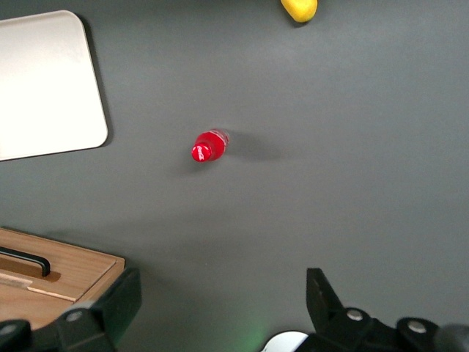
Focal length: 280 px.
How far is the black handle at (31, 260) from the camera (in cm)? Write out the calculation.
True size ≈ 8.9 cm
Opposite edges: (9, 248), (49, 270)
Size in the image = √((49 - 9)² + (270 - 248)²) = 46 px
Depth = focal length · true size / size in the image = 280 · 8.9 / 46 = 54.2 cm
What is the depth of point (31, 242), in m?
0.633
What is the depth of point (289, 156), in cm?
59.8
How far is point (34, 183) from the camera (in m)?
0.639
